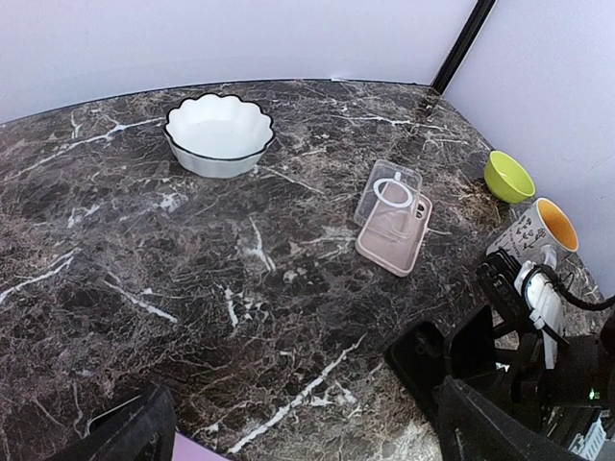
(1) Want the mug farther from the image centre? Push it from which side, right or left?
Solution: left
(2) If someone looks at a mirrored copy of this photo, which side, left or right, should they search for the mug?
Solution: left
